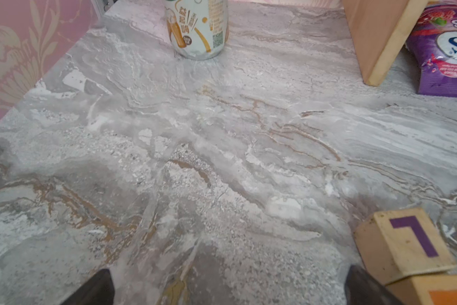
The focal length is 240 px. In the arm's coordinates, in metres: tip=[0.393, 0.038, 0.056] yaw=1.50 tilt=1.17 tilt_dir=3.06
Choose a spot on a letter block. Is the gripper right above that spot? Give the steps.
Letter block: at (403, 249)
Where the gripper would land: (228, 299)
Offset right in the picture: about 0.086 m
Offset up in the picture: about 0.015 m
Picture right, in the arm's axes = (cos(yaw), sin(yaw)) = (cos(1.50), sin(1.50)) = (0.071, 0.997)
Picture up, in the arm's axes = (-sin(yaw), cos(yaw)) = (-0.997, 0.071)
Move = offset right * picture right + offset up * picture up = 0.086 * (0.071, 0.997) + 0.015 * (-0.997, 0.071) = (-0.009, 0.087) m
Goal = tip + move = (0.393, 0.038) + (-0.009, 0.087) = (0.384, 0.125) m
Length of the move = sqrt((-0.009)^2 + 0.087^2) = 0.087 m
Lined up (within 0.02 m)? 0.087 >= 0.02, so no
